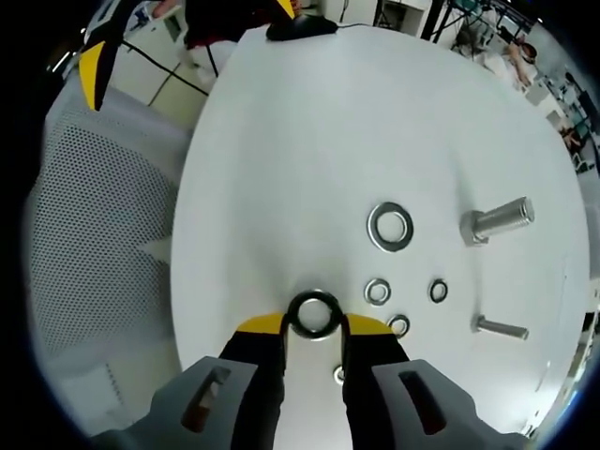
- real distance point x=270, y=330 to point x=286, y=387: 7.3 cm
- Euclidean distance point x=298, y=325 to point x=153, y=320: 13.6 cm
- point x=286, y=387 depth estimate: 11.0 cm
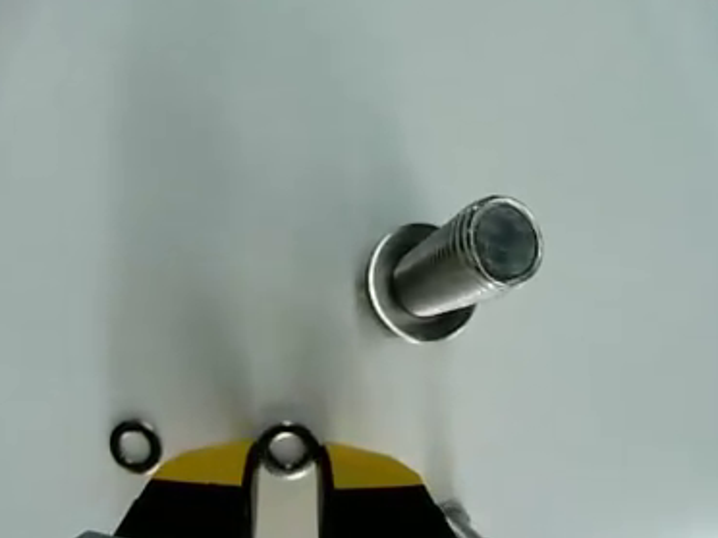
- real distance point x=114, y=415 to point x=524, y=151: 18.4 cm
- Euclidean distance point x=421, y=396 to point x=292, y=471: 4.8 cm
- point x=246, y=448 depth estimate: 9.4 cm
